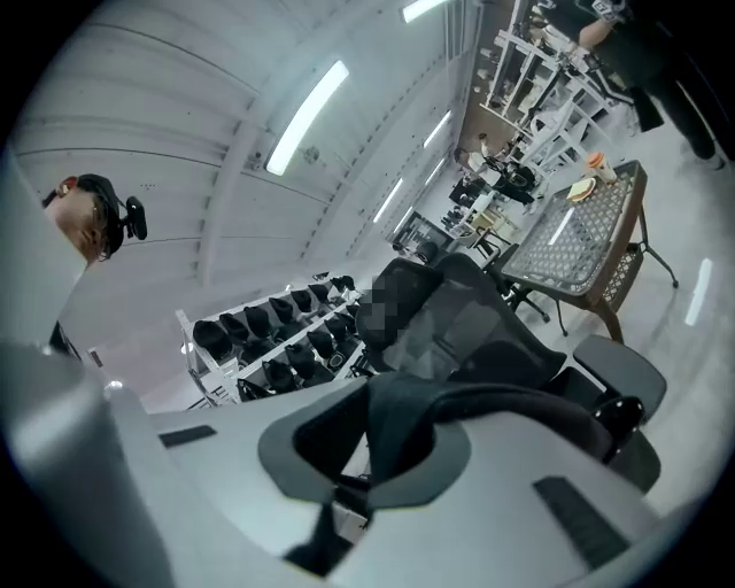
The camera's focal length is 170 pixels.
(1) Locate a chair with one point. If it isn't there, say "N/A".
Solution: column 487, row 333
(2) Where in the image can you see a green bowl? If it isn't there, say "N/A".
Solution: N/A
